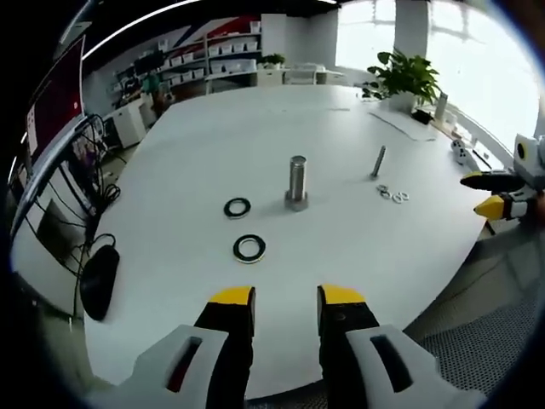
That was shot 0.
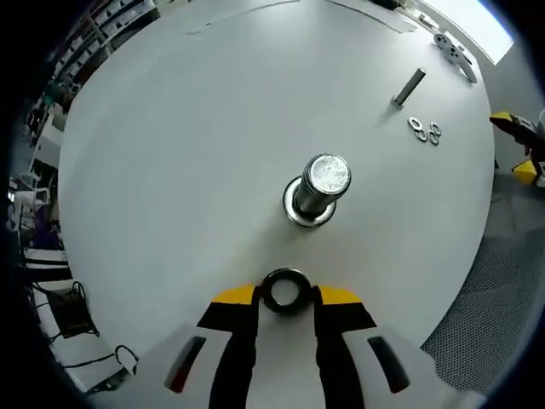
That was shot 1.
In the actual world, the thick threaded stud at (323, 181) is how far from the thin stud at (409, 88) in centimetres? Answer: approx. 16.6 centimeters
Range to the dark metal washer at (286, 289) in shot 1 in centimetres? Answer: approx. 12.4 centimeters
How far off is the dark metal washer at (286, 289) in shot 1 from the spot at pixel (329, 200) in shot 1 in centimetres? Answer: approx. 8.2 centimeters
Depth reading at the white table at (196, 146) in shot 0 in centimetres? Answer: approx. 36.5 centimeters
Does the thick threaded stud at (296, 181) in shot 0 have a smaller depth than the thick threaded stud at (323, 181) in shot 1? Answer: no
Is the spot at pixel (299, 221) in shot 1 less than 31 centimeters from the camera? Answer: yes
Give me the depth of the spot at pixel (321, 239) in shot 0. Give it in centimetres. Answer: approx. 20.2 centimeters
